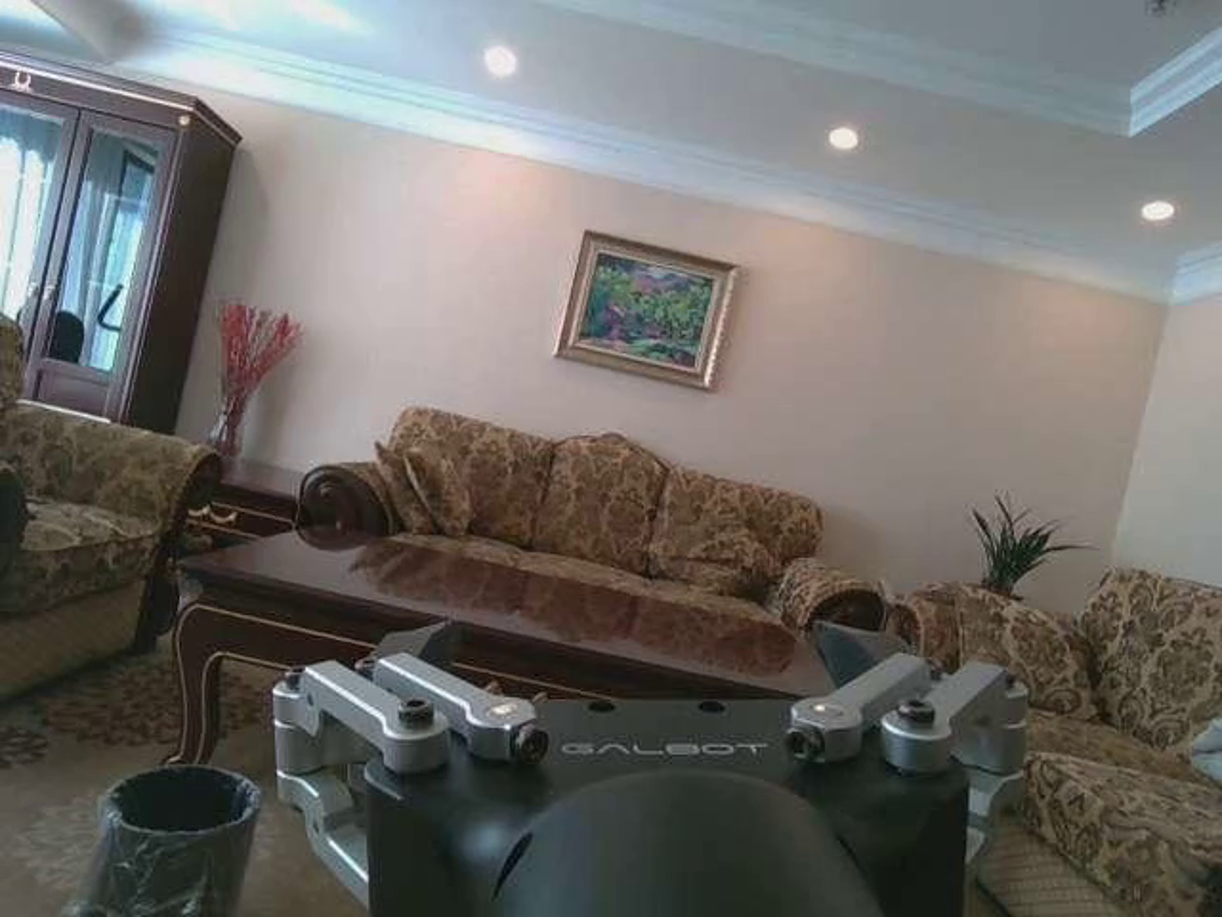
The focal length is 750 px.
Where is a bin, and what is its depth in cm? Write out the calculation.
Pixel: (168, 841)
Edges: (100, 832), (245, 865)
Size in pixels = √((245 − 100)² + (865 − 832)²) = 149 px
True size ≈ 22.0 cm
Depth = focal length × true size ÷ size in pixels = 750 × 22.0 ÷ 149 = 110.7 cm
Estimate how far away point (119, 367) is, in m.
3.312
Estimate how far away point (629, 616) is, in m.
2.107
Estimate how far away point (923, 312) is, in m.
3.740
